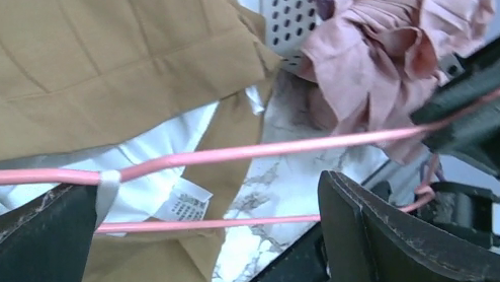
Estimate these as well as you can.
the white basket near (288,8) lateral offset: right: 6.7 centimeters
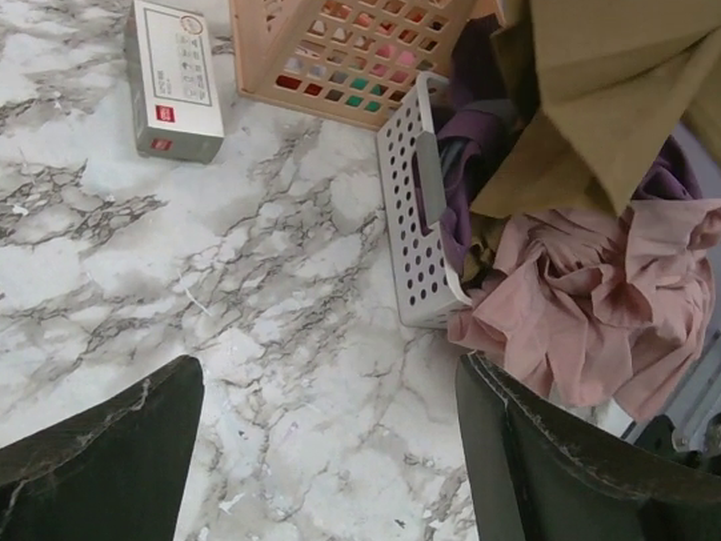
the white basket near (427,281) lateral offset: right: 6.1 centimeters
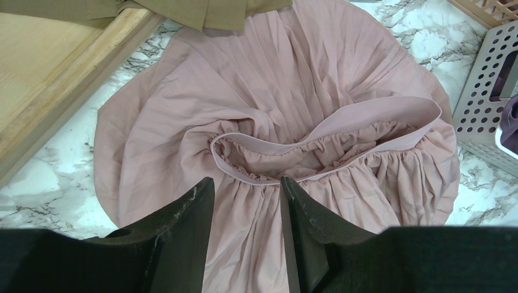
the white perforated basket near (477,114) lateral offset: right: 32.6 centimeters
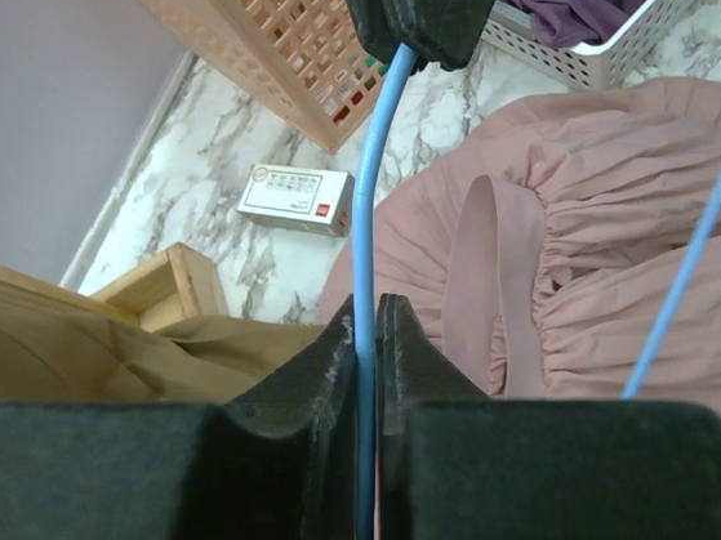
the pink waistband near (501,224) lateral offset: right: 7.2 centimeters
